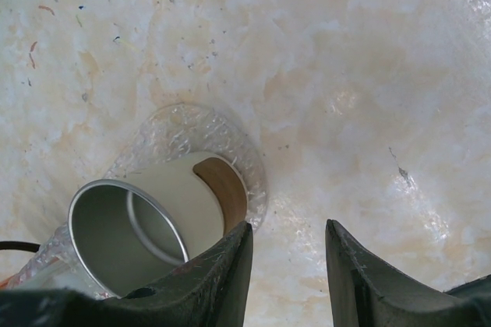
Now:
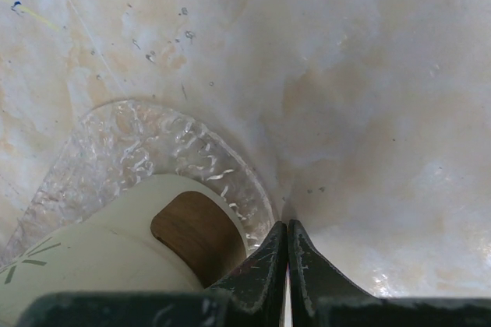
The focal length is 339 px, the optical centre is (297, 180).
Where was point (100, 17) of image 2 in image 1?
[165, 44]
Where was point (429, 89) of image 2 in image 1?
[341, 81]
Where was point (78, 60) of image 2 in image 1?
[146, 69]
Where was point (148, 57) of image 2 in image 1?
[189, 66]
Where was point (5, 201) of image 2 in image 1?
[72, 171]
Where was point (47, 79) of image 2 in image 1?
[125, 81]
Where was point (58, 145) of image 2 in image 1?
[121, 126]
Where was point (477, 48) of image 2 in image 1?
[362, 59]
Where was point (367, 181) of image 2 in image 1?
[313, 139]
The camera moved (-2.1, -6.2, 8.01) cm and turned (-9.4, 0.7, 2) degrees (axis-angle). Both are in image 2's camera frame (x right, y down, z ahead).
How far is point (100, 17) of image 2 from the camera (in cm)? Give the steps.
Same point in image 1: (165, 44)
Lens distortion: small
Corrected for the turn = (165, 44) rotated by (9.4, -0.7, -2) degrees = (143, -21)
Parallax in x = 143 - 100 = 43 px
Pixels from centre = 143 - 297 = -154 px
Depth = (focal length * move right - pixels from centre * move ahead) / parallax = (339 * (-2.1) - (-154) * 8.01) / 43 = (-711.9 - (-1233.54)) / 43 = 521.64 / 43 = 12.1 cm
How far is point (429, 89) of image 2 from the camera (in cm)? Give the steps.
Same point in image 1: (341, 81)
Lens distortion: small
Corrected for the turn = (341, 81) rotated by (9.4, -0.7, -2) degrees = (335, 16)
Parallax in x = 335 - 429 = -94 px
Pixels from centre = 335 - 297 = 38 px
Depth = (focal length * move right - pixels from centre * move ahead) / parallax = (339 * (-2.1) - 38 * 8.01) / (-94) = (-711.9 - 304.38) / (-94) = -1016.28 / (-94) = 10.8 cm
